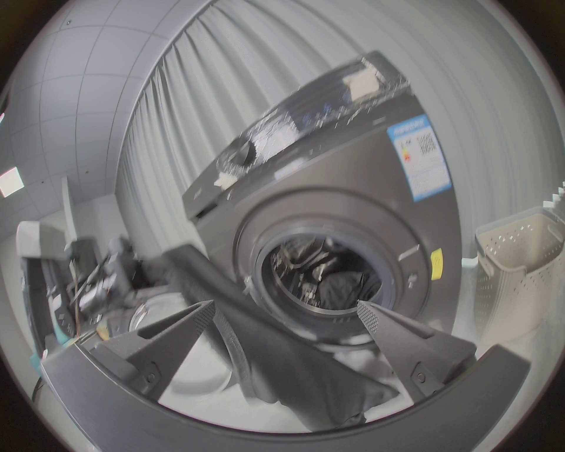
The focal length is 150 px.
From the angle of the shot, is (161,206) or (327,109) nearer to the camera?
(327,109)

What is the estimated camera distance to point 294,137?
0.219m

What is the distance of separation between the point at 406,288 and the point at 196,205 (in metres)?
0.528

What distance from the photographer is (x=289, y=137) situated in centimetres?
22.3

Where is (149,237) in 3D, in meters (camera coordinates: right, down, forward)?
(-2.246, 0.199, 2.039)

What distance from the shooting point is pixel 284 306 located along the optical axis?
0.420 meters

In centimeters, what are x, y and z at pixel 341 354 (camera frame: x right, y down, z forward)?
(17.3, 38.2, 35.3)

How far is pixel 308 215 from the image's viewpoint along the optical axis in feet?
0.901

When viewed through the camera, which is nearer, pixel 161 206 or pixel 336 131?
pixel 336 131

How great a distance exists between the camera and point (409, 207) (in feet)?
0.616

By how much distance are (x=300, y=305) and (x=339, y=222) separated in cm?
32.5

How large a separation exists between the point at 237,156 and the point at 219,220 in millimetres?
174

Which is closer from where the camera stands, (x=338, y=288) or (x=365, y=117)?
(x=365, y=117)

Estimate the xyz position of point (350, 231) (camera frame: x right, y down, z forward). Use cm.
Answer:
(11.5, 1.0, 24.9)

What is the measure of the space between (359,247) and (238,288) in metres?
0.329

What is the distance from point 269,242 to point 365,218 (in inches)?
7.79

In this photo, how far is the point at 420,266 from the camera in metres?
0.206

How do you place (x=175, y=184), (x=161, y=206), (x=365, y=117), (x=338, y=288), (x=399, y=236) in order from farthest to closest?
(x=161, y=206), (x=175, y=184), (x=338, y=288), (x=399, y=236), (x=365, y=117)

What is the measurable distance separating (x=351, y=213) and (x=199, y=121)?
4.141 feet

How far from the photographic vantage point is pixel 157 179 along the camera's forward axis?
4.598 feet

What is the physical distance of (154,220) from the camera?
68.08 inches

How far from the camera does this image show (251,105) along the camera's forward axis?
2.413 ft

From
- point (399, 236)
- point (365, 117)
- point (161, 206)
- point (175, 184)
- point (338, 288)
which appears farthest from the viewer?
point (161, 206)
